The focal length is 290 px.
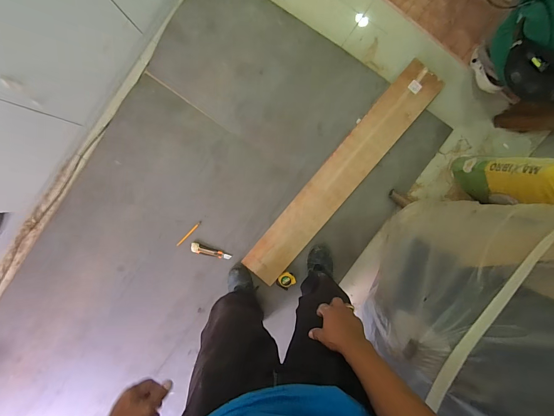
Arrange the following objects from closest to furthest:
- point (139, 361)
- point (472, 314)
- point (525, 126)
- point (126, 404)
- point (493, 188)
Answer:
point (126, 404), point (472, 314), point (493, 188), point (525, 126), point (139, 361)

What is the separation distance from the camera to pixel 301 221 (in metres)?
1.28

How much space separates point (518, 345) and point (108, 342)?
1.52m

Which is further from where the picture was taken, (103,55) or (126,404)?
(103,55)

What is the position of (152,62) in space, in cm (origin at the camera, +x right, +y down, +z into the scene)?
(-53.6, -62.7, 126.1)

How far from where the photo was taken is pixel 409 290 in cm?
78.9

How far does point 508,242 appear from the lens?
65.6 cm

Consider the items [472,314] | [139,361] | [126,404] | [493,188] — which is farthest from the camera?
[139,361]

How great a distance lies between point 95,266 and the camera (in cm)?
133.3

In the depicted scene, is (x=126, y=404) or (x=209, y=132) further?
(x=209, y=132)

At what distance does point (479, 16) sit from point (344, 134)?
2.432 feet

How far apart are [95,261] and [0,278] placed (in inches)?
19.87

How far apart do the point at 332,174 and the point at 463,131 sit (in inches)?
23.96

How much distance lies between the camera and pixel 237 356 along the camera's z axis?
0.64m

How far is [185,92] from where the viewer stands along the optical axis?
1220 mm

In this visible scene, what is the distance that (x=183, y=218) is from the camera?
130.6cm

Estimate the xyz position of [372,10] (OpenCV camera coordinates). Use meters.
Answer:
(0.405, -0.835, 1.240)

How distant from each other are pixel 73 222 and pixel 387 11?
5.429 ft

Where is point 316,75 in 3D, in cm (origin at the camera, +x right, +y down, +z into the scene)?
(16.0, -53.9, 119.3)

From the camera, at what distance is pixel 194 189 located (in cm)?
129.2

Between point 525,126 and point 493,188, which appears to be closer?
point 493,188

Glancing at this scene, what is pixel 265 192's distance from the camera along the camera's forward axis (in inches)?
50.24

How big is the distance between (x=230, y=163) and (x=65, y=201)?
78.9 cm
